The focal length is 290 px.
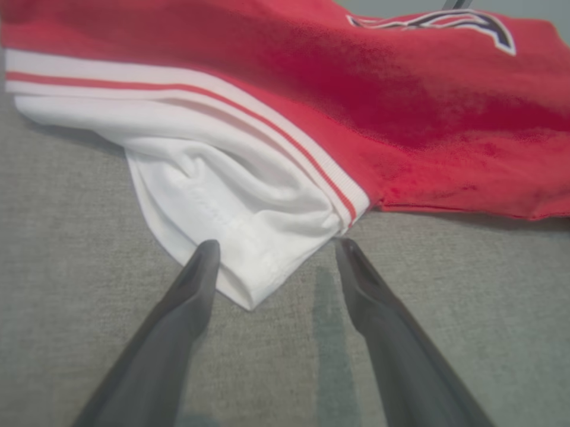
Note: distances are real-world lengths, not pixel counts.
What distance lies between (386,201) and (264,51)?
8.2cm

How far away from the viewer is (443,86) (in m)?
0.12

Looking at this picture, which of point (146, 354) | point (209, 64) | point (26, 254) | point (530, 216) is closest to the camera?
point (146, 354)

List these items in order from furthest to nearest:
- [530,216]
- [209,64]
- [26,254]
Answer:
[530,216] → [209,64] → [26,254]

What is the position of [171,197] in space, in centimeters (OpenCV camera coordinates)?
(-4.2, -0.6, 10.9)

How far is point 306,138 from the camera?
12.3cm

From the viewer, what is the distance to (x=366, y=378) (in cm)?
10.1

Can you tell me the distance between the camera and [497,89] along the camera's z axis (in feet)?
0.41

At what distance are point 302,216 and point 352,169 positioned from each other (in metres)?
0.03

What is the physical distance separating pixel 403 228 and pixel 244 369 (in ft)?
0.31

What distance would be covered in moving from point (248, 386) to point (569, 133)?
7.69 inches

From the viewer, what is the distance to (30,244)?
9.4 centimetres

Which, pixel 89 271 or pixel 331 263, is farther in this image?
pixel 331 263

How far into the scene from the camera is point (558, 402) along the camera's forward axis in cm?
11.9

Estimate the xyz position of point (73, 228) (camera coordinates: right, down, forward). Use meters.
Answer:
(-0.074, 0.005, 0.101)

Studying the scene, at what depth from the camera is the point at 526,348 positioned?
126 millimetres

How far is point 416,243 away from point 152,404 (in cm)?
12.3

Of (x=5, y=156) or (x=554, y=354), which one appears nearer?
(x=5, y=156)

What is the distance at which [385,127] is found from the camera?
0.14m

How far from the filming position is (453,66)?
0.386 ft

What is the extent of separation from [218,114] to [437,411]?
0.11 m

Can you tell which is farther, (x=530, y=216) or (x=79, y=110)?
(x=530, y=216)

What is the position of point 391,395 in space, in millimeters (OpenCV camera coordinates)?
(23, 40, 62)
